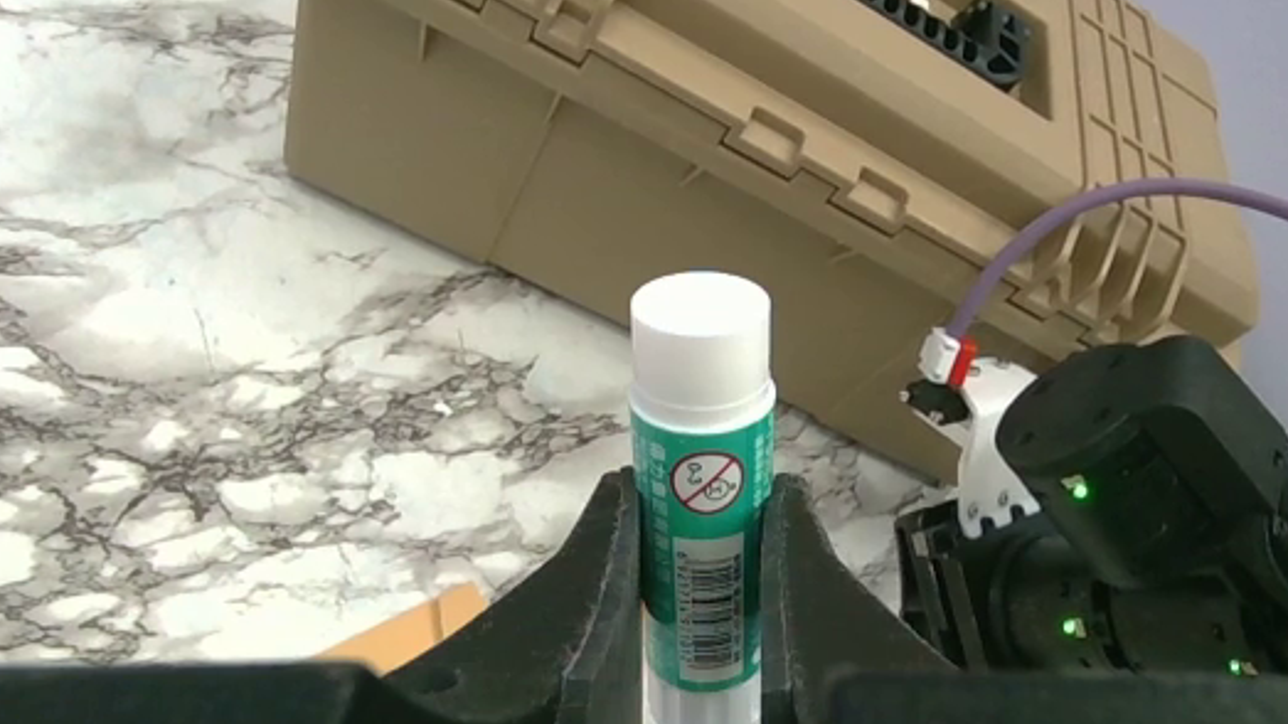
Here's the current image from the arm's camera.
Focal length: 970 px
how far is it the white cap at (703,326) to the glue stick at (703,400)
Measure in centimeters.
Answer: 1
Does a 3 centimetres opening suffice to grasp the white cap at (703,326) across its width? Write 1 for yes and 0 for no.
Answer: 1
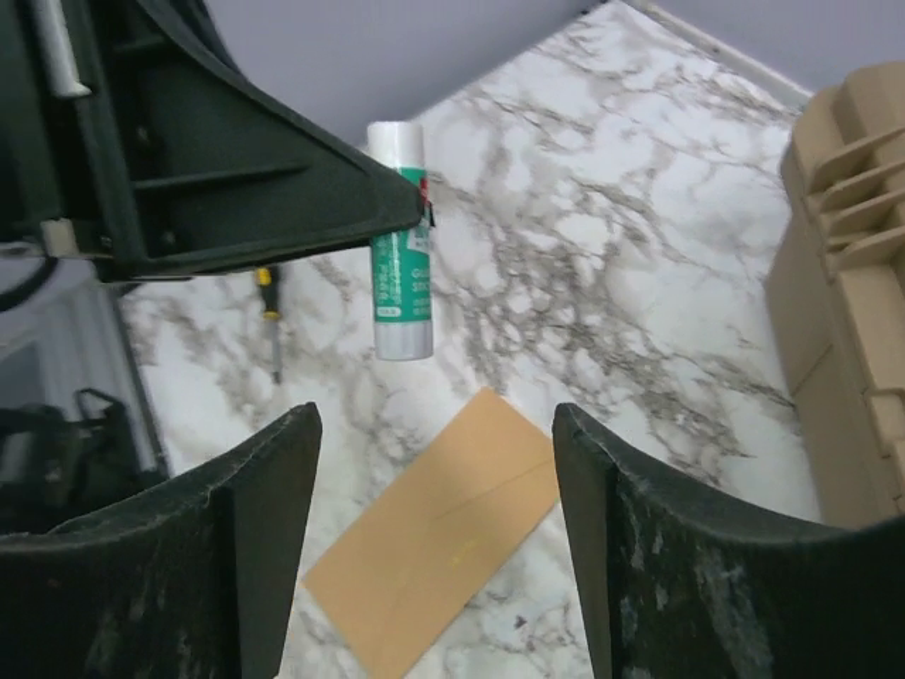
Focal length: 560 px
how far is it the white cap at (393,142) to the yellow-black screwdriver at (272,286)
Measure in centimeters.
Answer: 45
